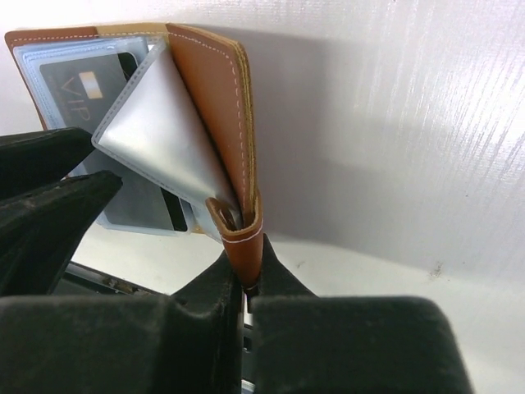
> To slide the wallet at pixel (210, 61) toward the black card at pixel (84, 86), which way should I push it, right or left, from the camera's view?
left
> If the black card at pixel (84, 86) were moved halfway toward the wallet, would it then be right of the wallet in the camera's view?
no
